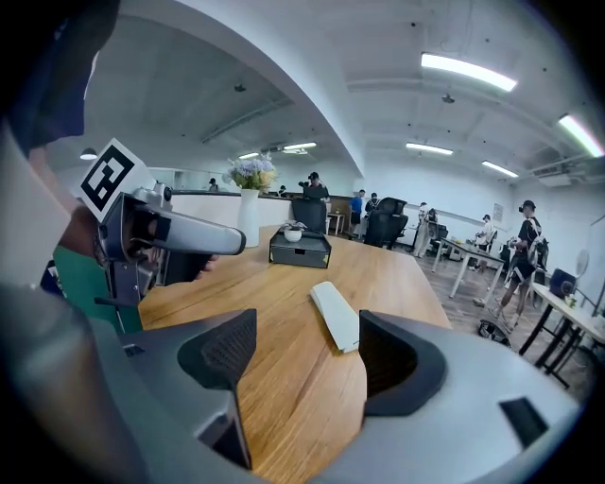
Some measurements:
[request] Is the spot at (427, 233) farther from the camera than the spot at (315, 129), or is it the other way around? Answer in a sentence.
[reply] I think the spot at (315, 129).
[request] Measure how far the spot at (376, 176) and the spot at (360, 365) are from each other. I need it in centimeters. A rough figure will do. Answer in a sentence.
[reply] It comes to 527 cm.
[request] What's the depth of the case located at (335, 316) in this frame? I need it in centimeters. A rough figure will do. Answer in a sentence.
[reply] It's about 24 cm away.
